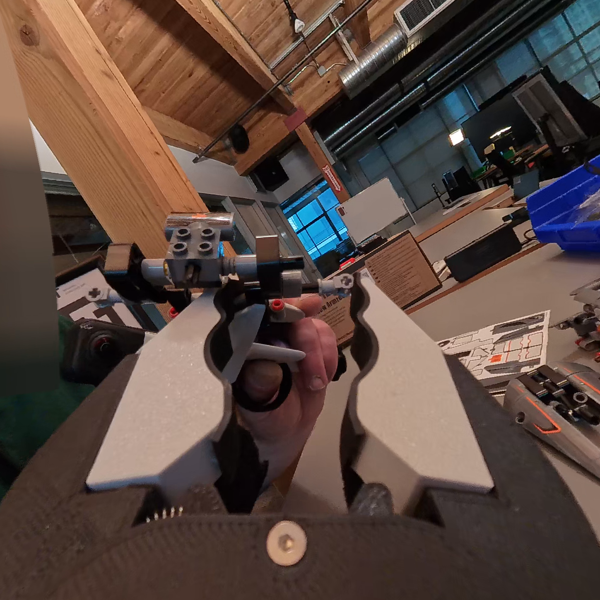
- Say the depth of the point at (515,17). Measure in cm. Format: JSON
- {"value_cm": 506.1}
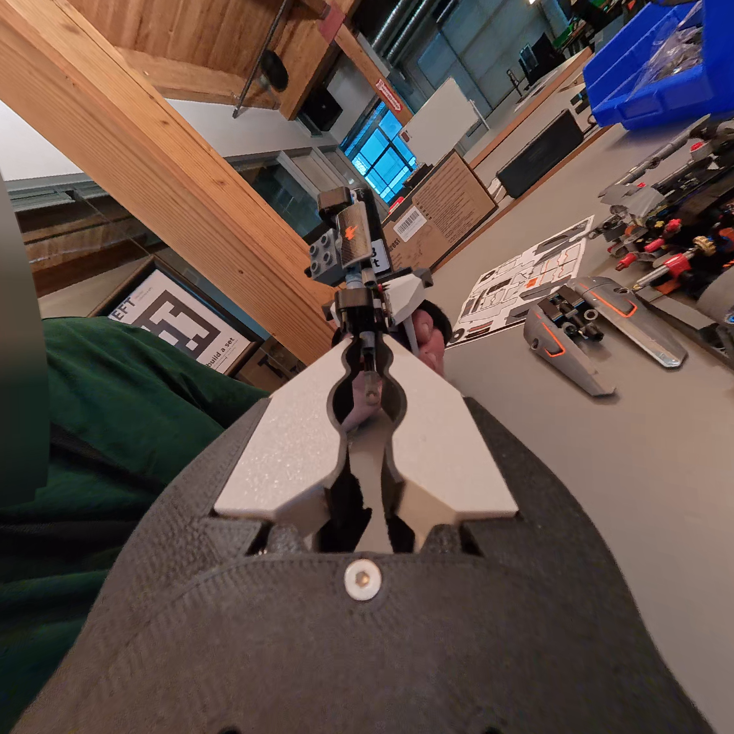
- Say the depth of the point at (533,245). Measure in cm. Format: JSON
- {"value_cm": 39.4}
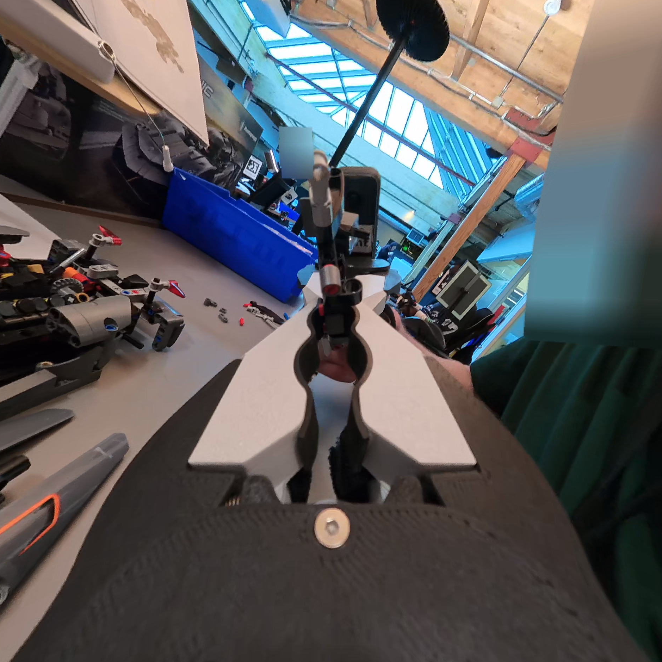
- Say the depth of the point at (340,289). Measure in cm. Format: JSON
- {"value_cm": 11.4}
